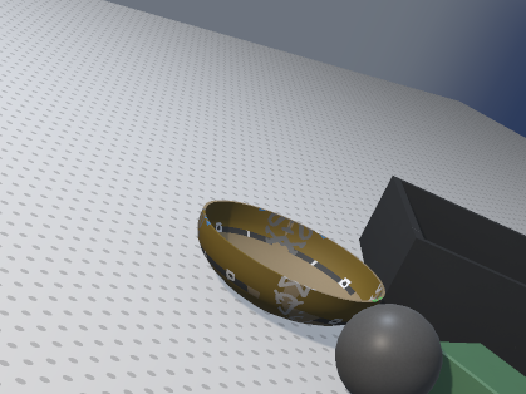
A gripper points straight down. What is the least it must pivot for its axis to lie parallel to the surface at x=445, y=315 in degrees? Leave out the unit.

0

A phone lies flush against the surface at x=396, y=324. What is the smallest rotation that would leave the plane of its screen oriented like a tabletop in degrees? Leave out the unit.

35

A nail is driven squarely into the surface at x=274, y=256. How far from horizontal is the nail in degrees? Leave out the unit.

54

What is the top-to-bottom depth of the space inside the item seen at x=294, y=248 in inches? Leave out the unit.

0.9

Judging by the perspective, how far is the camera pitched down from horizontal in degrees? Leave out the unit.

14

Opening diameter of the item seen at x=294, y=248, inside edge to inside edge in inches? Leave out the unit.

3.1

